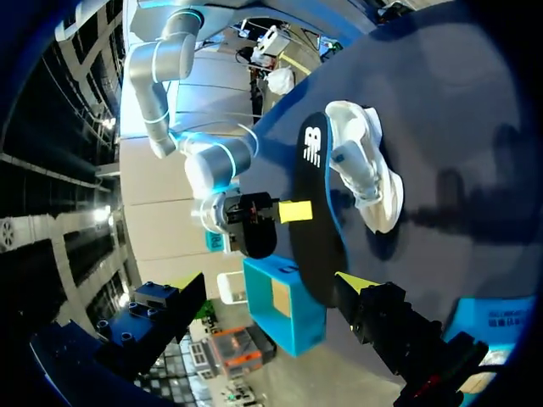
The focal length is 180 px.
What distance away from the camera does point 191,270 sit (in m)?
2.206

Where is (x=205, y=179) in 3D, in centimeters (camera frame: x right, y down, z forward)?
(-14.5, -6.4, 38.4)

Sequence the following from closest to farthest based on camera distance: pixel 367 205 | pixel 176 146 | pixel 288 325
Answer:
pixel 367 205 < pixel 176 146 < pixel 288 325

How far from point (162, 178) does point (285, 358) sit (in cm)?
335.0

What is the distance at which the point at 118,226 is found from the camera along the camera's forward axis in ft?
15.593

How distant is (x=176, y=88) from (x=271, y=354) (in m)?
4.144

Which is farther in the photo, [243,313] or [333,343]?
[243,313]

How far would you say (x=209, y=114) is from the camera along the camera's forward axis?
6.531 ft

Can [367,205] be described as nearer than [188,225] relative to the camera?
Yes

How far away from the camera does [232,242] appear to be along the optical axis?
6.018ft

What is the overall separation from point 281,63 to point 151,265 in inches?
124.50

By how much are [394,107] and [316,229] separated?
1.087 ft

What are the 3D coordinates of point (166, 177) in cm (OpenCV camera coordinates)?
(-123.6, -36.2, 187.4)

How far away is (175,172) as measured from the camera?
6.294ft

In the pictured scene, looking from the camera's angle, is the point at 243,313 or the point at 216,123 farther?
the point at 243,313

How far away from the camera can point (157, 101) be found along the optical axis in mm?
389

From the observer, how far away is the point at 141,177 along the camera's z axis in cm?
170.4

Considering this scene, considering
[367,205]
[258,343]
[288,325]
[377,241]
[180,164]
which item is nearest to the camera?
[367,205]

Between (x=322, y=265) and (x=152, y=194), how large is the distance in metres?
2.201

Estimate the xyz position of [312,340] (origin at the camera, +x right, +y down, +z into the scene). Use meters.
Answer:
(0.146, 0.454, 0.478)

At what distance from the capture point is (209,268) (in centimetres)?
232.9

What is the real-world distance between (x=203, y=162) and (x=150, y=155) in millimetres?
1903

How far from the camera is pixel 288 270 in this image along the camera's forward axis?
56.2 cm
